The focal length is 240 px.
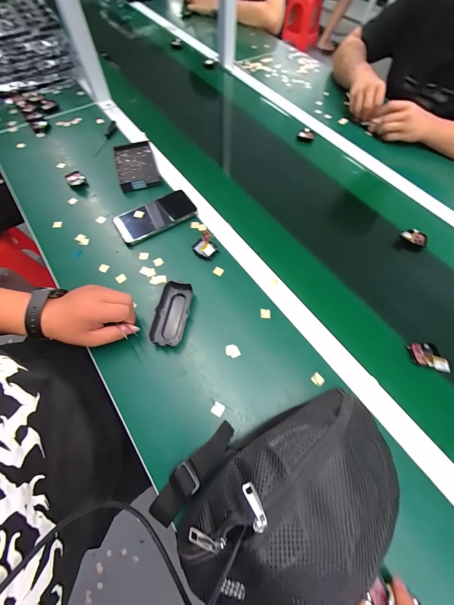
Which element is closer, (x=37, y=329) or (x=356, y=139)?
(x=37, y=329)

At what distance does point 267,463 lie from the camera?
10.30 inches

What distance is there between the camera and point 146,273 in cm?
44.8

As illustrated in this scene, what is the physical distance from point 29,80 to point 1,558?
102.3cm

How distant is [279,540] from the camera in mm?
219

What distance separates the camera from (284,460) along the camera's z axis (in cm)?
25.7

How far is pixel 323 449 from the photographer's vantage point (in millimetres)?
260

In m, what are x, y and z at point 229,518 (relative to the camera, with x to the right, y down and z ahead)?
(0.002, 0.208, 0.229)

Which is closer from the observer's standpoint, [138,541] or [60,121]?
[60,121]

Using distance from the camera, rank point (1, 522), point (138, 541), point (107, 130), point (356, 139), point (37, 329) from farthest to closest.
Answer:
point (138, 541)
point (356, 139)
point (107, 130)
point (37, 329)
point (1, 522)

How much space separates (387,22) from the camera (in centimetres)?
67.4

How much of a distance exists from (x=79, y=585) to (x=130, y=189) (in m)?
1.223

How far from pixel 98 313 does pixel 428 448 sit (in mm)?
502

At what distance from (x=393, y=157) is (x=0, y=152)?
1.032 metres

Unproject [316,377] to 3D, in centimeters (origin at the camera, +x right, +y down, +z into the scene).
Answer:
(13.8, 11.7, 37.0)

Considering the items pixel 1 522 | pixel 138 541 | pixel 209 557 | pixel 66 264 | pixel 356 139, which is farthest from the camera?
pixel 138 541

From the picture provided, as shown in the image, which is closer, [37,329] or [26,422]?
[26,422]

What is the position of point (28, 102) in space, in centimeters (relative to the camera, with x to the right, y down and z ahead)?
(-55.2, -55.5, 66.3)

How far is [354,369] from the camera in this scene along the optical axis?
0.385 m

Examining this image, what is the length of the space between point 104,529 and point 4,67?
112.5 cm

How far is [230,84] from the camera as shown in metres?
0.820

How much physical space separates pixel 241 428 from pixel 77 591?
1001 millimetres

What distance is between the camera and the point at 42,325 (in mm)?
333
